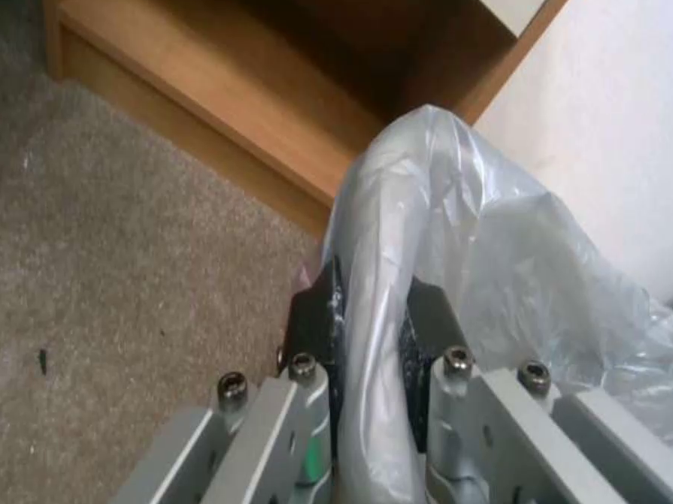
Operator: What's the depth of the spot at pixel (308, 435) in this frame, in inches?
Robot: ~3.6 inches
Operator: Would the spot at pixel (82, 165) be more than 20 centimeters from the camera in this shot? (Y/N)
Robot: Y
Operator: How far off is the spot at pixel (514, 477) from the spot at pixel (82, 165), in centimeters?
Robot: ~41.3 centimeters
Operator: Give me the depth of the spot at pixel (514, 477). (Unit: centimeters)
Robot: ~7.1 centimeters
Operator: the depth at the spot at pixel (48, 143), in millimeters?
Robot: ~345 millimeters
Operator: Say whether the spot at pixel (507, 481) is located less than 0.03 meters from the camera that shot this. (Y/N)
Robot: N
